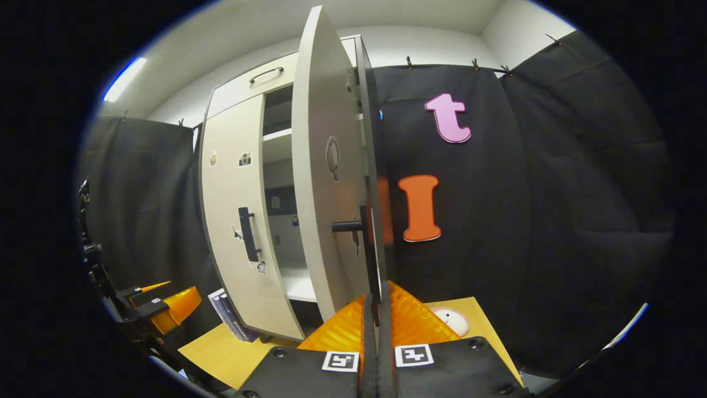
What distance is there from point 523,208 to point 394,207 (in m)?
0.638

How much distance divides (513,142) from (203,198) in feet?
3.779

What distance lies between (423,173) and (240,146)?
2.271 ft

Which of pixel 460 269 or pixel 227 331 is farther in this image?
pixel 460 269

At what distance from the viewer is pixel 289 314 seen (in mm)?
290

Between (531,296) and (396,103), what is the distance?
127.0 centimetres

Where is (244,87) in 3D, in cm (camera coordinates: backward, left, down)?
(-27.5, 20.3, -22.9)

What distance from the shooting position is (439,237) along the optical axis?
0.788 m

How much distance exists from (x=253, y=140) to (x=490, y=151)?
0.900m

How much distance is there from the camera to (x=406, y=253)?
0.815 metres

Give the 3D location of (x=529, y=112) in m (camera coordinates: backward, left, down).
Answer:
(-0.604, -0.820, -0.493)

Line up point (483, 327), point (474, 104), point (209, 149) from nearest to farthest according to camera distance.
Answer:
point (209, 149) < point (483, 327) < point (474, 104)

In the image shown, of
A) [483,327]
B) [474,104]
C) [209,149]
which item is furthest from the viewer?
[474,104]

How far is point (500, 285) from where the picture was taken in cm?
73.3

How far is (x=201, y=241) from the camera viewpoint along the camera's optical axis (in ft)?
2.136

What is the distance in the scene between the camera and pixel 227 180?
0.292 metres

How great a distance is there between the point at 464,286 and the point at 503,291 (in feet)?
0.857

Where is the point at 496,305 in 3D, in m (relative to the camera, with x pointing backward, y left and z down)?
(-0.736, -0.750, 0.640)

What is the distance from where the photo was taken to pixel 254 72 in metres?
0.274

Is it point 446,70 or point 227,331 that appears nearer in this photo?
point 227,331

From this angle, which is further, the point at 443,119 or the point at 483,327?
the point at 443,119

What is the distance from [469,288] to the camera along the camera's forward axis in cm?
76.7

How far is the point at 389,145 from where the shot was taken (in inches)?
31.76
